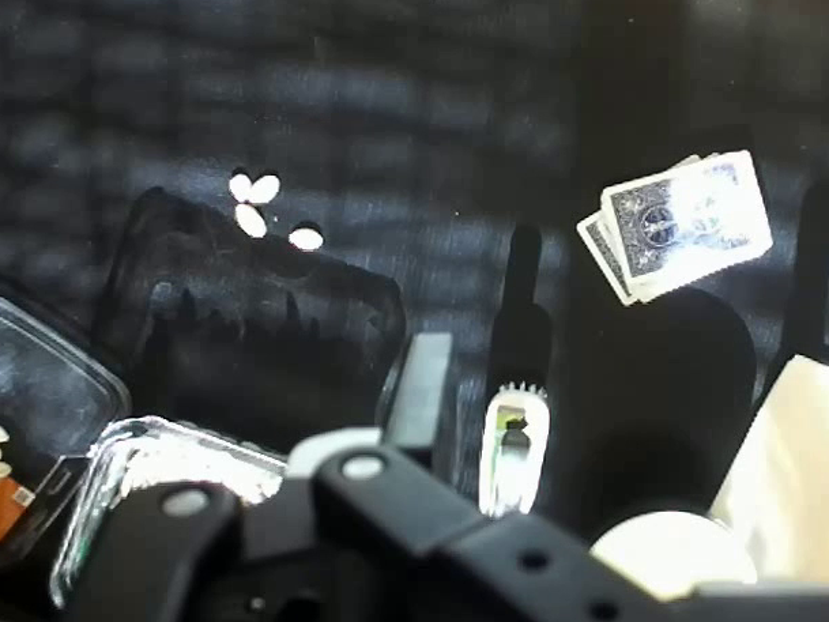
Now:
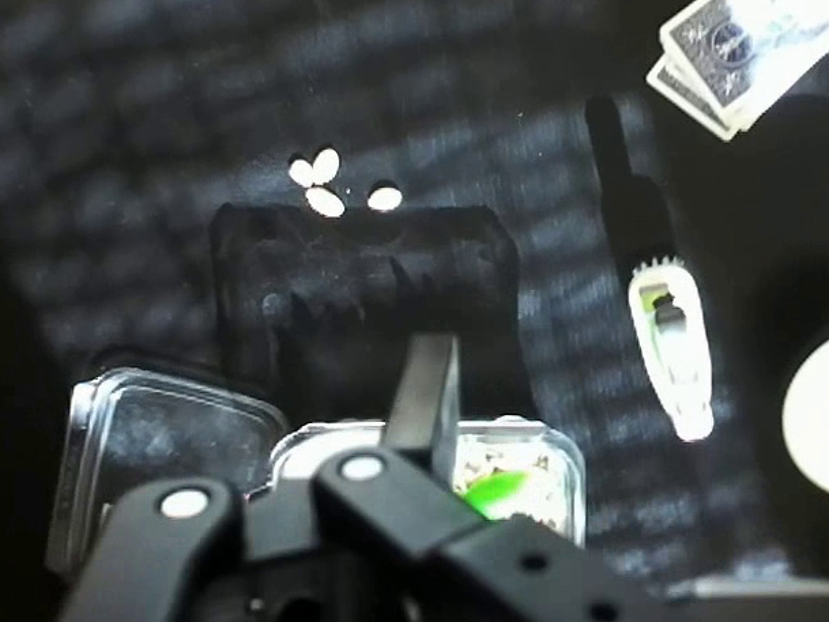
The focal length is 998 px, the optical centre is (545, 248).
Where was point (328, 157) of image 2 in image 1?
[270, 182]
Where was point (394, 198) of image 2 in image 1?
[314, 241]
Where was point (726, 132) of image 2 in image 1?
[627, 298]
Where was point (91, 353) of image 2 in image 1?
out of view
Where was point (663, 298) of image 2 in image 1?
[516, 422]
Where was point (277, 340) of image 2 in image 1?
[152, 326]
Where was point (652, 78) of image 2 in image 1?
[582, 227]
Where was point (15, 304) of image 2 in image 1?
out of view
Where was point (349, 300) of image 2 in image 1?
[235, 315]
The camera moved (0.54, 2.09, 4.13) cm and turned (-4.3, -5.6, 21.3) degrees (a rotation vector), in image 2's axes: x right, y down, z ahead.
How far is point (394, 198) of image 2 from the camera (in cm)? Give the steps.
Match in image 1: (314, 241)
Lens distortion: small
With the camera's turn undone = (314, 241) rotated by (4.3, 5.6, -21.3) degrees = (412, 234)
Shift in y = 234 - 198 = 36 px
Pixels from centre = 234 - 248 = -14 px
Depth = (focal length * move down - pixels from centre * move ahead) / shift = (998 * 2.09 - (-14) * 4.13) / 36 = (2085.82 - (-57.82)) / 36 = 2143.64 / 36 = 59.5 cm
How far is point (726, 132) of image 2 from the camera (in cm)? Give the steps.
Match in image 1: (627, 298)
Lens distortion: small
With the camera's turn undone = (627, 298) rotated by (4.3, 5.6, -21.3) degrees = (723, 173)
Shift in y = 173 - 132 = 41 px
Pixels from centre = 173 - 248 = -75 px
Depth = (focal length * move down - pixels from centre * move ahead) / shift = (998 * 2.09 - (-75) * 4.13) / 41 = (2085.82 - (-309.75)) / 41 = 2395.57 / 41 = 58.4 cm
